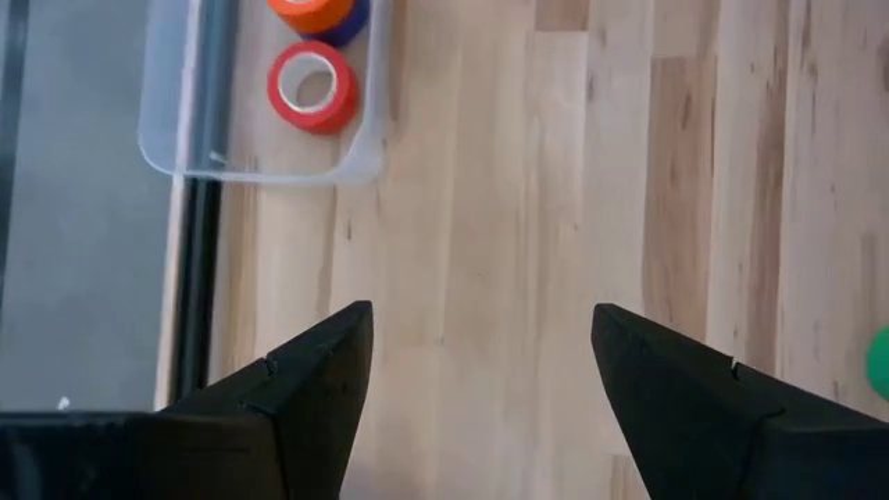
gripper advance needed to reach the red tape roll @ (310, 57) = 25.3 cm
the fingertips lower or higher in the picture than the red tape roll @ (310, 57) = Lower
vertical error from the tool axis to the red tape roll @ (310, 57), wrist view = Up 7.8 cm
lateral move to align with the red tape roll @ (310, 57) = Left 10.9 cm
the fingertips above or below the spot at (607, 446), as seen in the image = Above
